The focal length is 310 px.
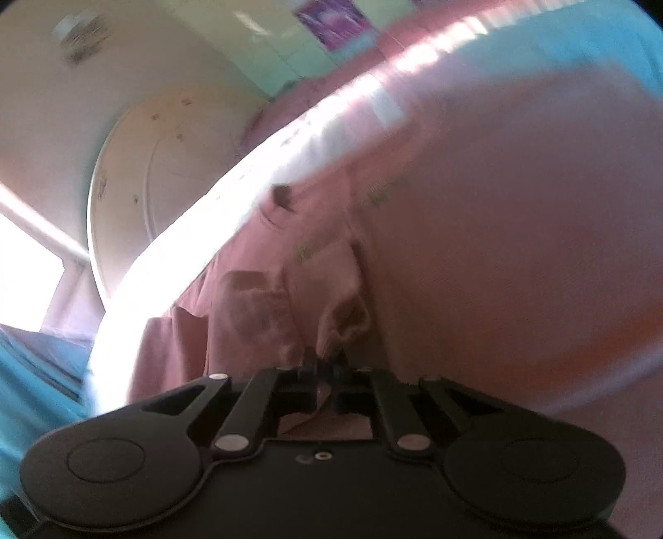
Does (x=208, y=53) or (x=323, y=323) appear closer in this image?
(x=323, y=323)

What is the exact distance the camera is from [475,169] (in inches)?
6.68

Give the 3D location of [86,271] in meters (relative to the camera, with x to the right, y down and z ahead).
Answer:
(-0.852, -0.068, 0.847)

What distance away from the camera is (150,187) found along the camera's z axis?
3.426 feet

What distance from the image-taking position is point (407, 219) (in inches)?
7.46

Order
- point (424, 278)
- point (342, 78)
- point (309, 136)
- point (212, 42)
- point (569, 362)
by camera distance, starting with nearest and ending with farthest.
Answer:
point (569, 362) → point (424, 278) → point (309, 136) → point (342, 78) → point (212, 42)

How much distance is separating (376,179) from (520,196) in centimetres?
11.8

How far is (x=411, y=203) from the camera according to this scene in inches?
7.62

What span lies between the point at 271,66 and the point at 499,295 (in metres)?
2.557

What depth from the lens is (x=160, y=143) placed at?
1.137 meters

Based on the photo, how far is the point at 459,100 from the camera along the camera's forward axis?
0.214 meters

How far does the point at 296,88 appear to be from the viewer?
5.917ft

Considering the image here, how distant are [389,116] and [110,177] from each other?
1.109 meters

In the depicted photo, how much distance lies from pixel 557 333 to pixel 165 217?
126.1cm

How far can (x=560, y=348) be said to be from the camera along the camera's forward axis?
100 mm

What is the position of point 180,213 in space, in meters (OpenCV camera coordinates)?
(-0.613, -0.314, 1.142)

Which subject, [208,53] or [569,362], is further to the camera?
[208,53]

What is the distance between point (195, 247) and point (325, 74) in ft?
7.398

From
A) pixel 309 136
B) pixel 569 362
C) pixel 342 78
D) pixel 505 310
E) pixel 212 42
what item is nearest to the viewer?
pixel 569 362

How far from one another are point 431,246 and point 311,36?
2450 mm

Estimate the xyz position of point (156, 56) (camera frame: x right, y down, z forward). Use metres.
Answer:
(-1.052, -1.419, 1.264)

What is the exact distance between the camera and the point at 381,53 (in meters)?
1.171

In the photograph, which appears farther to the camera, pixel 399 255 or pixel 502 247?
pixel 399 255
